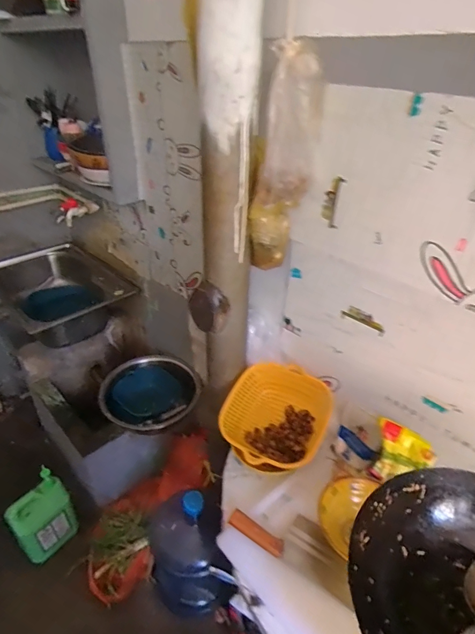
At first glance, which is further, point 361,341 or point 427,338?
point 361,341

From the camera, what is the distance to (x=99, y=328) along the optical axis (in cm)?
164.2

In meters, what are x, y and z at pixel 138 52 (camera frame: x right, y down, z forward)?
(-0.274, -0.728, 1.049)

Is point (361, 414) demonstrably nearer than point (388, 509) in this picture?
No

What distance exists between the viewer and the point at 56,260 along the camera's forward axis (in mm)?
1901

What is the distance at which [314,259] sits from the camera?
2.753ft

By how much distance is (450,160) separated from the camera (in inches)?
23.03

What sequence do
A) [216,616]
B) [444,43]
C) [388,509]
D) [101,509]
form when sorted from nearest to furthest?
[388,509], [444,43], [216,616], [101,509]

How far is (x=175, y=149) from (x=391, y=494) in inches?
39.19

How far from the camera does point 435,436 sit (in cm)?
78.8

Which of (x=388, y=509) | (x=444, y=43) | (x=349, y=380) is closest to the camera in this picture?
(x=388, y=509)

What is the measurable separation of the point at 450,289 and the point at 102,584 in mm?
1383

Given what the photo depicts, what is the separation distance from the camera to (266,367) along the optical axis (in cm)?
95.9

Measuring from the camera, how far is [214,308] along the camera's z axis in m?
0.845

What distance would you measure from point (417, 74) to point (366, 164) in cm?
21.4

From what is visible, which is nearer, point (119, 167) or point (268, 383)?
point (268, 383)

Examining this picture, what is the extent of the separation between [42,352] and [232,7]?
1.408 m

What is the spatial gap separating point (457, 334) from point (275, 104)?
0.506m

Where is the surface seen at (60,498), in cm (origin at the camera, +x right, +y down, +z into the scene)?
(-62.8, 64.3, 135.1)

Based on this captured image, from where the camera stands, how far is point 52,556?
1.363 meters

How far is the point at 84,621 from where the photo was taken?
122.0 cm

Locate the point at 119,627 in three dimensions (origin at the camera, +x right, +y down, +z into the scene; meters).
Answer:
(-0.374, 0.981, 1.205)

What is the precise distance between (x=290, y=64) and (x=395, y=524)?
28.47 inches
